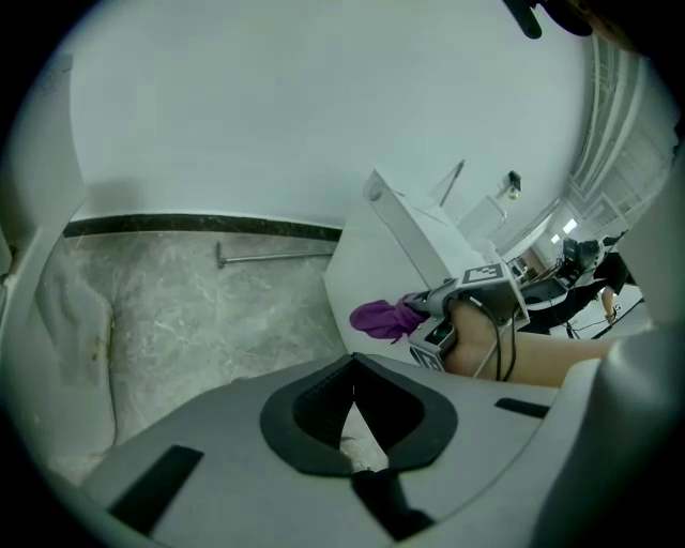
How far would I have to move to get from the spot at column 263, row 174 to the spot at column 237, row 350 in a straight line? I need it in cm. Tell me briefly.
Approximately 62.7 cm.
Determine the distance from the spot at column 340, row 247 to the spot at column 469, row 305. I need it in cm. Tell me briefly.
Just about 48.4 cm.
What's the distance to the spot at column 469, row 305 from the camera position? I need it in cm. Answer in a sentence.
I'd estimate 17.1 cm.
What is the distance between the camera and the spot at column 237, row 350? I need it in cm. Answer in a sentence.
It's 43.1 cm away.
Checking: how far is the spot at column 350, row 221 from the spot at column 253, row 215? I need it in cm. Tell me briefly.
Roughly 45.5 cm in a straight line.
